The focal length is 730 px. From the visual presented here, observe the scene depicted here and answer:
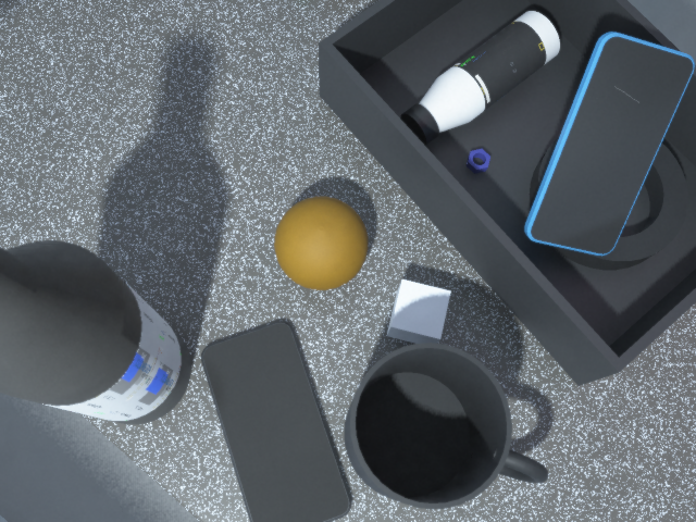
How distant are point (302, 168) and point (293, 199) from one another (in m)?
0.03

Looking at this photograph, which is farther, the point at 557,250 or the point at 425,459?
the point at 557,250

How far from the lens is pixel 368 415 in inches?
20.23

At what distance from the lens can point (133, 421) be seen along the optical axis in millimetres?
485

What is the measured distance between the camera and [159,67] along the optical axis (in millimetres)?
589

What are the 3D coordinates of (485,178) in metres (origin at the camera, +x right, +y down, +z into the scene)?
(0.107, -0.064, 0.569)

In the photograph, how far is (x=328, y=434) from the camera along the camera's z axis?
50.7 cm

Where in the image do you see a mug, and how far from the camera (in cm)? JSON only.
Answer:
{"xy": [433, 429], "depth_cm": 51.3}

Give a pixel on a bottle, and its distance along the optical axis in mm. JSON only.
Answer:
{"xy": [484, 76], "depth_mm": 547}

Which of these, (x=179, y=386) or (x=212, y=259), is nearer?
(x=179, y=386)

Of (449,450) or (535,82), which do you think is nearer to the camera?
(449,450)

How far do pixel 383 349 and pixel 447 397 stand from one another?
5.7 centimetres

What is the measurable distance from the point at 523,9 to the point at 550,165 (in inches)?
7.54

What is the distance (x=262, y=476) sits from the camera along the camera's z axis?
496 millimetres

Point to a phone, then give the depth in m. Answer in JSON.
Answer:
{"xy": [608, 144], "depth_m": 0.487}

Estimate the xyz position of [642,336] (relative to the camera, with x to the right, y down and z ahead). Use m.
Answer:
(0.187, 0.048, 0.464)

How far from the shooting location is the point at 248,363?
1.696 feet

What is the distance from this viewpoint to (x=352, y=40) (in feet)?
1.75

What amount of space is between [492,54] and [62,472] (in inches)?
36.28

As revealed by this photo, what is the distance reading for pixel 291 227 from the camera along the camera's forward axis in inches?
19.36

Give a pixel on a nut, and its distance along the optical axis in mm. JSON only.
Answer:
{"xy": [481, 156], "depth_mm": 569}
